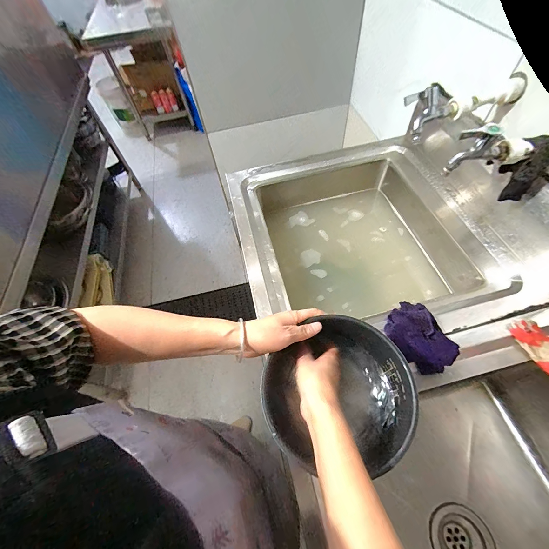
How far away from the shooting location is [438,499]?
1.717ft

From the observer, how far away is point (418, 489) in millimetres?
534

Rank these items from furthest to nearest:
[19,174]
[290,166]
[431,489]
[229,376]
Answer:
[229,376] > [19,174] > [290,166] > [431,489]

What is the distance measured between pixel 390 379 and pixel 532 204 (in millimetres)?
468

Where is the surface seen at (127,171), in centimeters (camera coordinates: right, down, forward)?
(-120.5, -84.6, 217.1)

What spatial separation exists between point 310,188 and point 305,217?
10.1 cm

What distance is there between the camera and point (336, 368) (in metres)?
0.39

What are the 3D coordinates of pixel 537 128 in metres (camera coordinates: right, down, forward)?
(0.533, -0.296, 0.537)

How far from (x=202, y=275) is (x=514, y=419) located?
65.05 inches

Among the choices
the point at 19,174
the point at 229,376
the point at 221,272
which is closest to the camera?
the point at 19,174

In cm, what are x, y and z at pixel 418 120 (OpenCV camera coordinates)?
(29.3, -31.4, 53.9)

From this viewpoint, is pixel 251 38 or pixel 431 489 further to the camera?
pixel 251 38

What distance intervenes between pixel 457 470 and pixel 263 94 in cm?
133.4

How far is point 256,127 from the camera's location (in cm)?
126.4

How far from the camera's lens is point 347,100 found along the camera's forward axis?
4.174ft

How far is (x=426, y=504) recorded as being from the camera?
51.9 centimetres

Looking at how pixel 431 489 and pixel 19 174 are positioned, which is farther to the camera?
pixel 19 174

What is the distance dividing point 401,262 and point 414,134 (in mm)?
319

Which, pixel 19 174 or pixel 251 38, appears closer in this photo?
pixel 251 38

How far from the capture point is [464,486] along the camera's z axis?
0.53m

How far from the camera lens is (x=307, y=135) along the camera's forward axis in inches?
55.73

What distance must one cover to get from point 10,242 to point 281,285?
1.05 meters

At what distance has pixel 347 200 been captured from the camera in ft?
2.86
